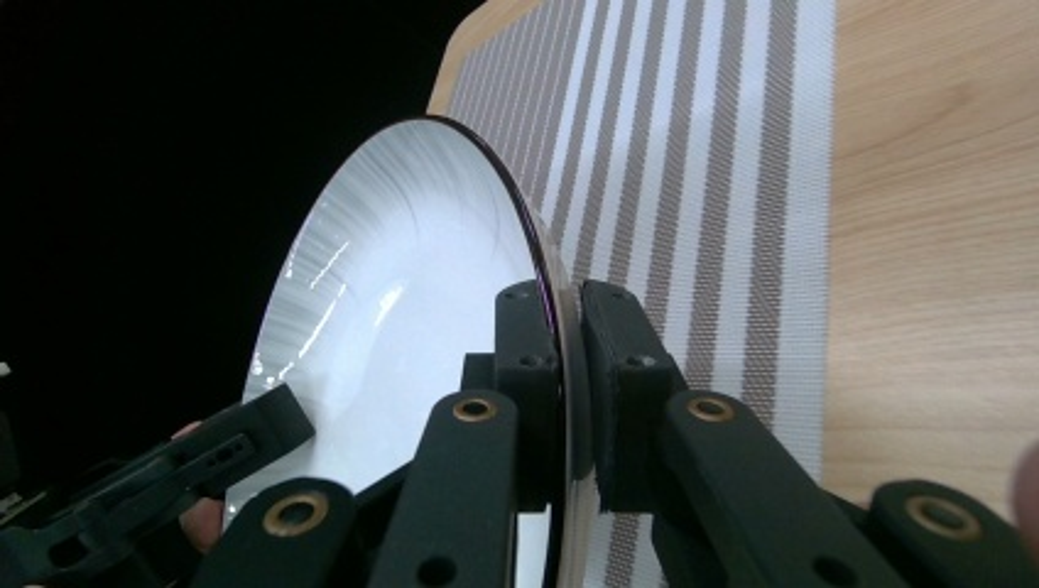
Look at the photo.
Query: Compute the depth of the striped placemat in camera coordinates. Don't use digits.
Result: ten inches
